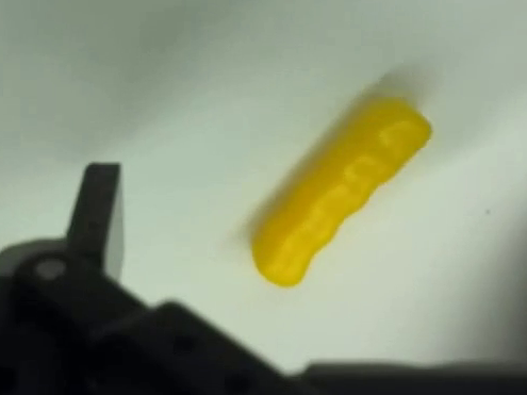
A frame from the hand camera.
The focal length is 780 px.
Measure the toy fry for me, longest side.
[A] 5.3 cm [B] 3.1 cm
Answer:
[A]
To pick up the toy fry, how wide is it across?
Answer:
1.6 cm
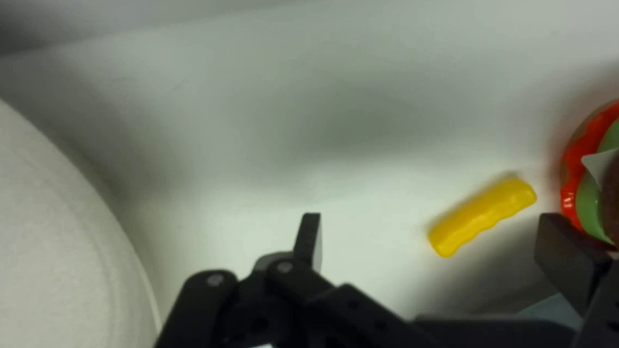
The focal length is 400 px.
Measure the toy fries for me, longest side.
[A] 3.2 cm [B] 5.3 cm [C] 8.7 cm [D] 14.3 cm
Answer:
[B]
To pick up the toy fries, how wide is it across?
Answer:
1.5 cm
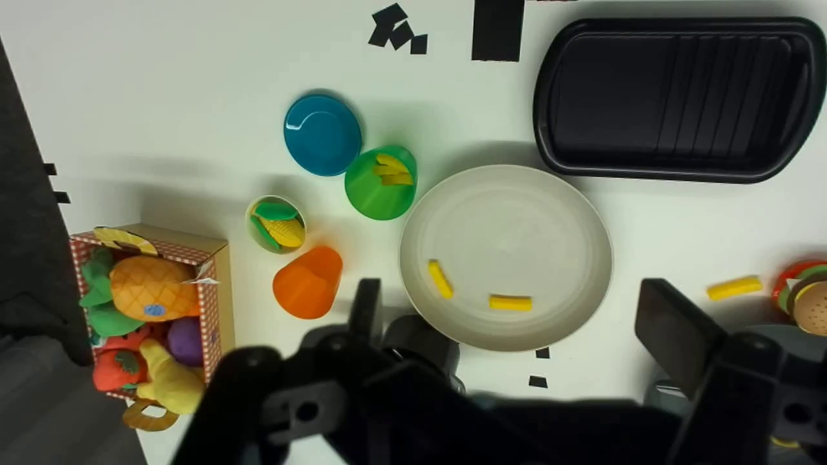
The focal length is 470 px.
To pick up the beige plate, how wide is it across?
[A] 48.1 cm [B] 91.9 cm [C] 25.2 cm
Answer:
[C]
